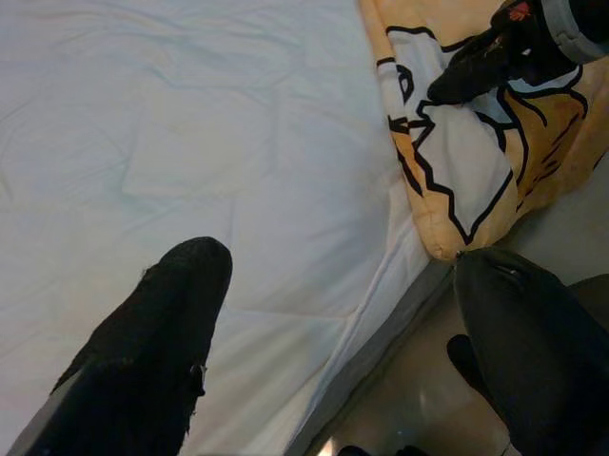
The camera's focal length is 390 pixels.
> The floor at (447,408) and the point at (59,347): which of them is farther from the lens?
The floor at (447,408).
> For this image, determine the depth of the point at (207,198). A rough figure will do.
About 12 inches.
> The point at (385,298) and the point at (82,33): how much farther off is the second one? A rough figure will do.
About 4 inches.
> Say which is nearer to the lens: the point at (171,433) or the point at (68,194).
The point at (171,433).
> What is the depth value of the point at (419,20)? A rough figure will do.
About 14 inches.
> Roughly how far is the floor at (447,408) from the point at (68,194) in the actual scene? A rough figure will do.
About 31 inches.
